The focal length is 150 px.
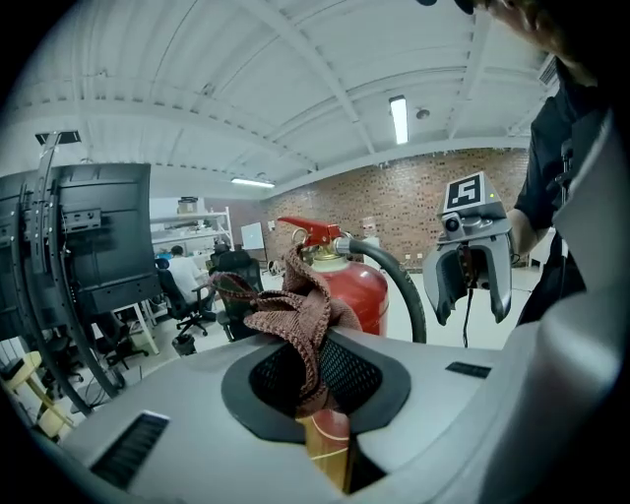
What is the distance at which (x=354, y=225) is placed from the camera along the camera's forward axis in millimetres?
3384

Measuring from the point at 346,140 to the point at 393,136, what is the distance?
2.960 feet

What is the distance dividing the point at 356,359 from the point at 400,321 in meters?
2.10

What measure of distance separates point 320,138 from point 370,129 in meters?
0.90

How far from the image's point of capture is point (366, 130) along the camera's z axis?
210.5 cm

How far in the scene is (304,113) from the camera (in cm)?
167.6

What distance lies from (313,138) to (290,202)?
201.9cm

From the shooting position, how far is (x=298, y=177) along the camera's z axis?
3918 millimetres

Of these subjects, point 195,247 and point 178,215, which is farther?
point 195,247

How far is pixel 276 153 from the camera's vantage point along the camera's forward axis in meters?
2.41

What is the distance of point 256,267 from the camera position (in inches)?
58.44

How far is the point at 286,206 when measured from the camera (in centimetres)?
423.8

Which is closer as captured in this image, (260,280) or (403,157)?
(260,280)

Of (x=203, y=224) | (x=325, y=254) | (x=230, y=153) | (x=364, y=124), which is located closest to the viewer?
(x=325, y=254)

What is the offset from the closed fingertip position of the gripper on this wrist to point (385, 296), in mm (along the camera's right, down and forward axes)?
(67, -4, 27)

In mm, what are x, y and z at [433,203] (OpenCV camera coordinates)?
(2513, -902, 2474)

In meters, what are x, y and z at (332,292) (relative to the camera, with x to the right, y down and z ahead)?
(0.019, 0.040, 0.127)

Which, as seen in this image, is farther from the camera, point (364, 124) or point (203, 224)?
point (203, 224)

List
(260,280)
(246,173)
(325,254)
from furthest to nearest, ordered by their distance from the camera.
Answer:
(246,173) → (260,280) → (325,254)

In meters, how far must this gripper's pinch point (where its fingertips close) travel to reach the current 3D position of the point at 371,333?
0.06

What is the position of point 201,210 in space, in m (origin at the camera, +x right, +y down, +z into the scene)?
(-2.239, -0.763, 2.614)

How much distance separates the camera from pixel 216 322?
73.80 inches

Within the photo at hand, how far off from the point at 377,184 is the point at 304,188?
6.134 feet

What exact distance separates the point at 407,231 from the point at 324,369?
3.45 meters

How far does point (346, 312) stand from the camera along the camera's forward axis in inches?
4.16

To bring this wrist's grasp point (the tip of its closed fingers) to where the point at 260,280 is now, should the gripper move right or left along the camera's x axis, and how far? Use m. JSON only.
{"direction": "left", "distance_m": 0.525}

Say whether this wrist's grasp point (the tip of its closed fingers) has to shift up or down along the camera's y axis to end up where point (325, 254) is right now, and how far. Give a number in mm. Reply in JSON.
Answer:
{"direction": "up", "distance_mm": 46}
